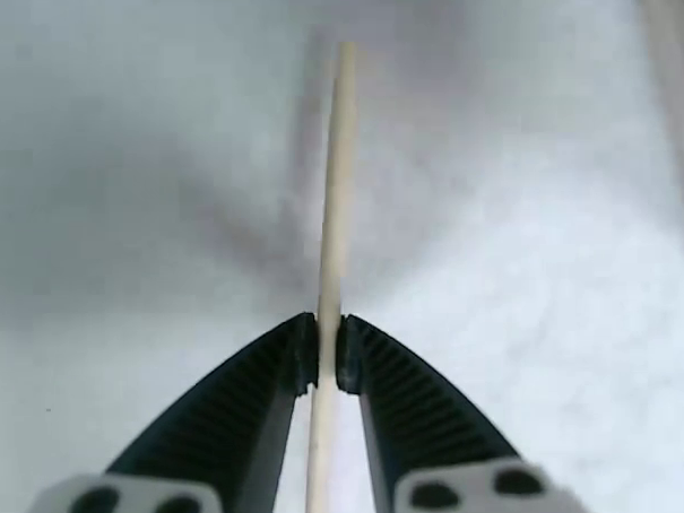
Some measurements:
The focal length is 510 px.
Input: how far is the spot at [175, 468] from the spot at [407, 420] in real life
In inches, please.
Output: A string stretched from the spot at [407, 420] to the spot at [175, 468] would measure 1.7 in.
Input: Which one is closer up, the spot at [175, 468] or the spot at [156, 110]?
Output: Out of the spot at [175, 468] and the spot at [156, 110], closest to the camera is the spot at [175, 468].
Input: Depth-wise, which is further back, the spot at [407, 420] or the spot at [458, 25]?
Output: Between the spot at [458, 25] and the spot at [407, 420], the one that lies farther from the camera is the spot at [458, 25].
